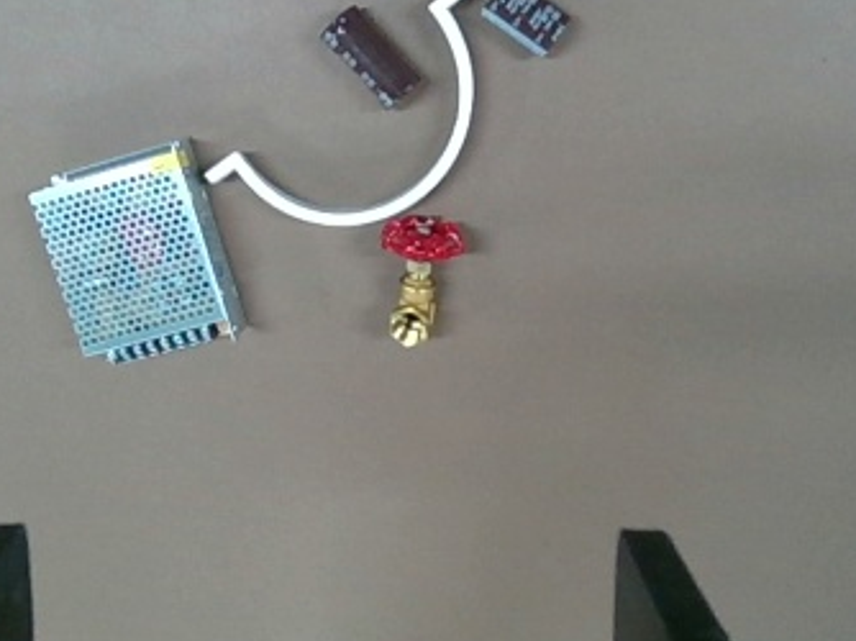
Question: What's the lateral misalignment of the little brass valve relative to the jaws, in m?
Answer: right 0.030 m

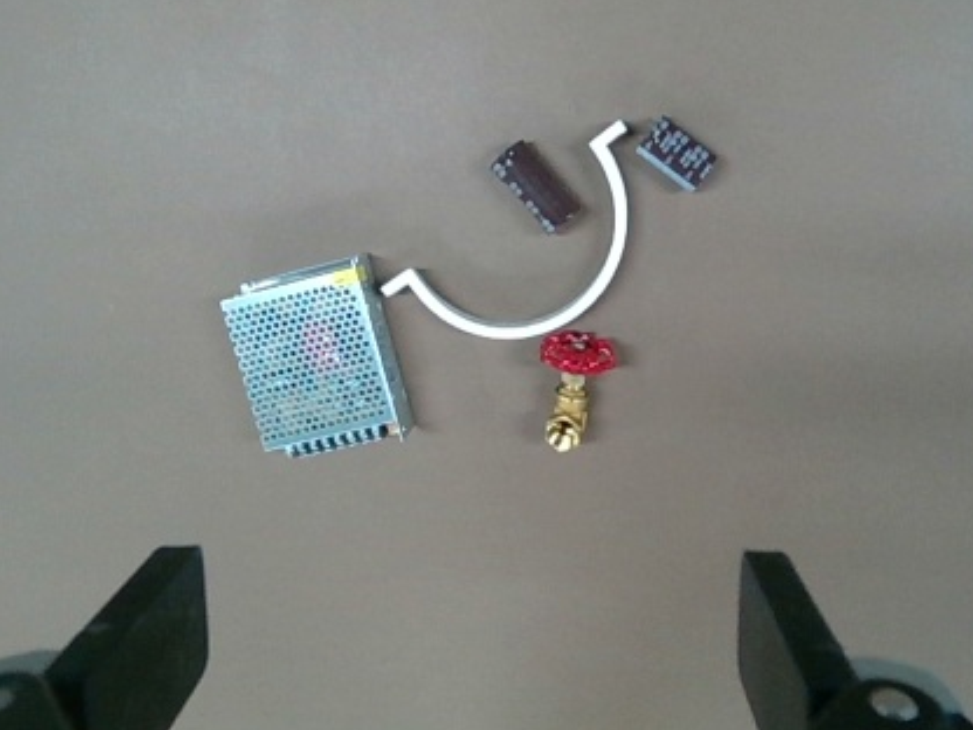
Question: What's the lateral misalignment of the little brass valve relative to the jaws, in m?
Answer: right 0.044 m

